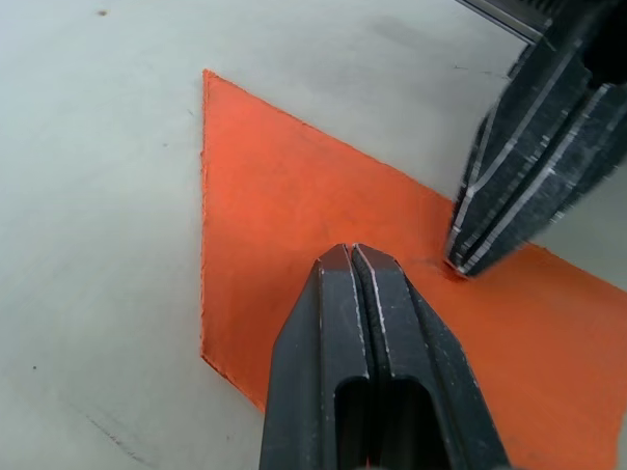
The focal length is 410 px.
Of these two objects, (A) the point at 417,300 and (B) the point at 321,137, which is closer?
(A) the point at 417,300

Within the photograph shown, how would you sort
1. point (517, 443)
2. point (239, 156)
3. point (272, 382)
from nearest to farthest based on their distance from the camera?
point (272, 382), point (517, 443), point (239, 156)

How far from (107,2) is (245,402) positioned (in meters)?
0.156

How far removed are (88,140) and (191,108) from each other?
32 millimetres

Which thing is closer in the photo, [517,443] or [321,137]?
[517,443]

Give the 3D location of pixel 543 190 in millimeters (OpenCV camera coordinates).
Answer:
(47, -9, 82)

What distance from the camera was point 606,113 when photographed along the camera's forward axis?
0.260 feet

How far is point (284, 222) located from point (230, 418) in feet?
0.159

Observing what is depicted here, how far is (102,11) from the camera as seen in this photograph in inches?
6.02

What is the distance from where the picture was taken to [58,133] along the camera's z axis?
0.403ft

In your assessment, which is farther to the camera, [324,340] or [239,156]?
[239,156]

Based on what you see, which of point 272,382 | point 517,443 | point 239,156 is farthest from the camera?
point 239,156

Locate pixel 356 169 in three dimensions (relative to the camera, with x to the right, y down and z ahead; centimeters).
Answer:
(1.3, -1.9, 11.9)

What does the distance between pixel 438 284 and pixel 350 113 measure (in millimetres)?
62

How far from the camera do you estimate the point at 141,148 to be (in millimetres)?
119

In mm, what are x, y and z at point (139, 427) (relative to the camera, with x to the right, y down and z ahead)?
(-36, 40, 84)

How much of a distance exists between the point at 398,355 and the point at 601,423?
0.198 feet

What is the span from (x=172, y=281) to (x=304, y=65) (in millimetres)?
88

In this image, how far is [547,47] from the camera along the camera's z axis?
85 mm

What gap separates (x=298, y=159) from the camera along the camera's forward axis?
118mm

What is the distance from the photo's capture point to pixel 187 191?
0.363 feet

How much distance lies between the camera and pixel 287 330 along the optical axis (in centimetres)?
6.8

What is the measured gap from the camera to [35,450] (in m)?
0.081
